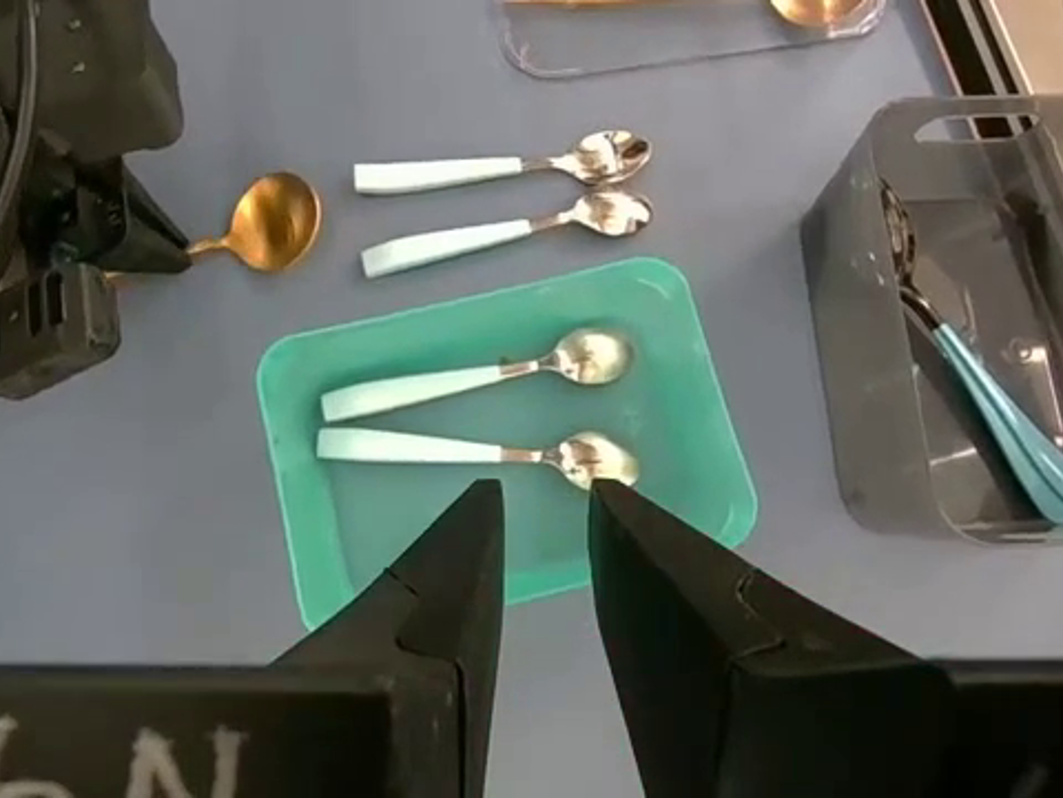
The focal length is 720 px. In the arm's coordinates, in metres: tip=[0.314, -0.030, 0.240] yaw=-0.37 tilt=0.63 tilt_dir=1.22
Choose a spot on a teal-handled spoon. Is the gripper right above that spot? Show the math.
Teal-handled spoon: pixel (995, 411)
Where the gripper would land: (519, 571)
Gap right in the image ≈ 0.235 m
Gap up in the image ≈ 0.076 m
Image right, in the arm's axes = (cos(yaw), sin(yaw)) = (cos(-0.37), sin(-0.37)) = (0.932, -0.362)
Image up, in the arm's axes = (-sin(yaw), cos(yaw)) = (0.362, 0.932)
Move = gap right * image right + gap up * image up = 0.235 * (0.932, -0.362) + 0.076 * (0.362, 0.932) = (0.247, -0.014) m
Target = tip + move = (0.314, -0.030) + (0.247, -0.014) = (0.561, -0.044) m
Length of the move = sqrt(0.247^2 + (-0.014)^2) = 0.247 m
Lined up (within 0.02 m)? 0.247 >= 0.02, so no
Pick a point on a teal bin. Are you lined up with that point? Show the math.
Teal bin: pixel (320, 522)
Where the gripper would land: (519, 571)
Gap right in the image ≈ -0.092 m
Gap up in the image ≈ 0.021 m
Image right, in the arm's axes = (cos(yaw), sin(yaw)) = (cos(-0.37), sin(-0.37)) = (0.932, -0.362)
Image up, in the arm's axes = (-sin(yaw), cos(yaw)) = (0.362, 0.932)
Move = gap right * image right + gap up * image up = -0.092 * (0.932, -0.362) + 0.021 * (0.362, 0.932) = (-0.078, 0.053) m
Target = tip + move = (0.314, -0.030) + (-0.078, 0.053) = (0.236, 0.023) m
Length of the move = sqrt((-0.078)^2 + 0.053^2) = 0.094 m
Lined up (within 0.02 m)? 0.094 >= 0.02, so no
